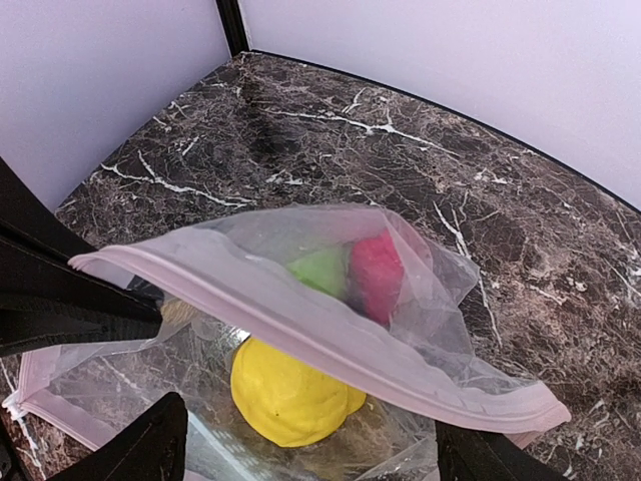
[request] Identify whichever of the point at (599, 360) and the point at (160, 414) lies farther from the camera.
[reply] The point at (599, 360)
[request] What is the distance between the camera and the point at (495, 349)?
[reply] 10.8 inches
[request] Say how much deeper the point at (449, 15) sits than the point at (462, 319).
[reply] 2.5 inches
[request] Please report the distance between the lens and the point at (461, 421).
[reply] 2.7 inches
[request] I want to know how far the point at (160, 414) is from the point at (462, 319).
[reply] 11.1 inches
